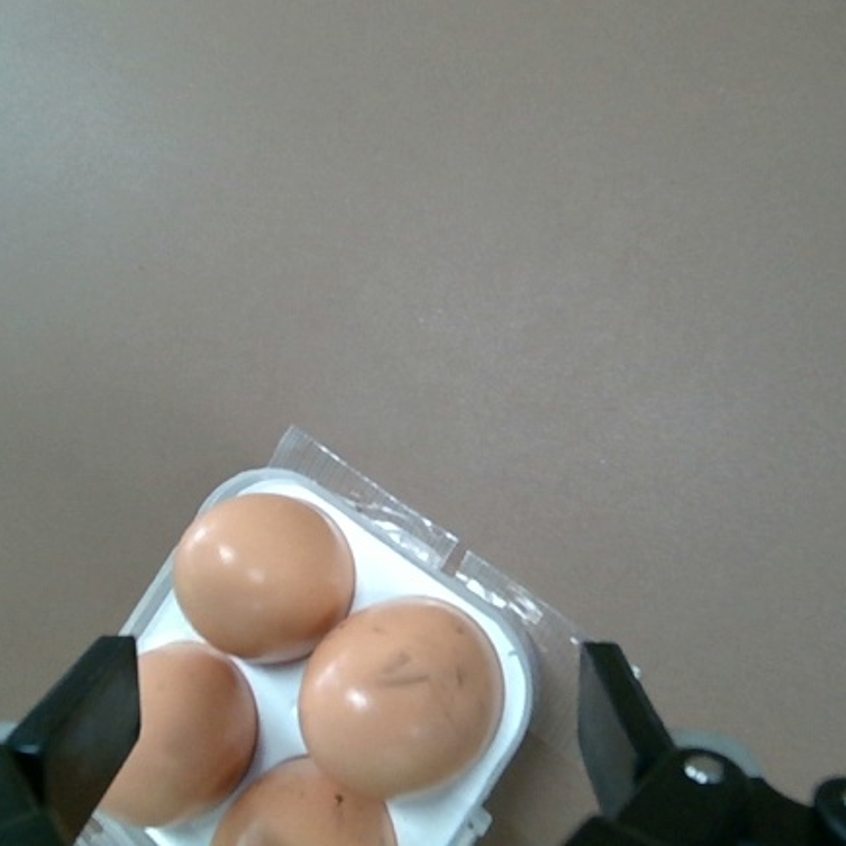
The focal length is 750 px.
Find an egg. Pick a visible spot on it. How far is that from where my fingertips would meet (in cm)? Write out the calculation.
Where the fingertips would meet: pixel (364, 656), depth ≈ 16.4 cm
Egg: pixel (264, 563), depth ≈ 17.6 cm
Forward = object depth - fingertip depth = 17.6 - 16.4 = 1.2 cm
Right of the fingertips ≈ -2.4 cm
Down from the fingertips ≈ -1.8 cm
Distance = sqrt(forward^2 + right^2 + down^2) = sqrt(1.2^2 + (-2.4)^2 + (-1.8)^2) = 3.2 cm
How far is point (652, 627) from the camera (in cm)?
19.9
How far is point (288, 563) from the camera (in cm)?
17.7
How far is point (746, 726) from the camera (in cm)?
18.7
